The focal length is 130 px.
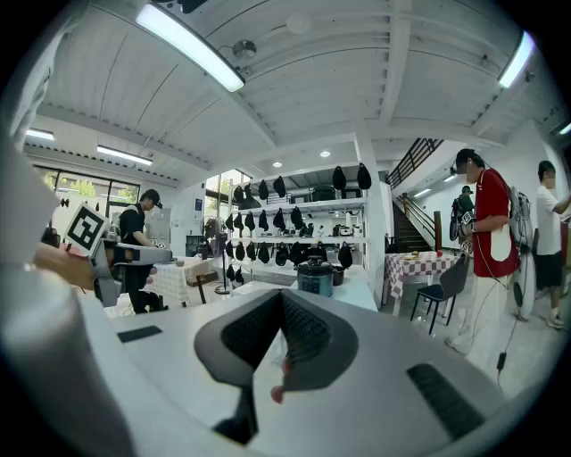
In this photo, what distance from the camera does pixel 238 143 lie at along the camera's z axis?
2421mm

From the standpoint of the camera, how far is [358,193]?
1.50 meters

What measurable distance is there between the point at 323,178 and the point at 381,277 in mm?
1598

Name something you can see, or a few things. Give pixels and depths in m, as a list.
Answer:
- cooker [315, 277]: 0.790 m

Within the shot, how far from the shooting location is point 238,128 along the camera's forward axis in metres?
2.01

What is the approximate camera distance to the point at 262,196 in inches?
69.98

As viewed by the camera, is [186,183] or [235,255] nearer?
[235,255]

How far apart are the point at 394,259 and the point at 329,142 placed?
2.04 meters

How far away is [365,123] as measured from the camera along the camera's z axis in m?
1.70

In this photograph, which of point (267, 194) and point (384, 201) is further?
point (384, 201)

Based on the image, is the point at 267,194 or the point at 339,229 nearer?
the point at 267,194

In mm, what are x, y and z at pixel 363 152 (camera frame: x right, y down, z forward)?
(1199, -1090, 1709)

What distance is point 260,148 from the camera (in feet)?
8.12

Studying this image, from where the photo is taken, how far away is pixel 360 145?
1723 millimetres

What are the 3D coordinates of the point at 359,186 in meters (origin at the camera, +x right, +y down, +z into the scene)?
(0.823, -0.422, 1.330)

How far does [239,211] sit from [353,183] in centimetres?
160.3

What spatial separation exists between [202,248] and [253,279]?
1.25m

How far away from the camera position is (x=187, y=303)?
66.05 inches
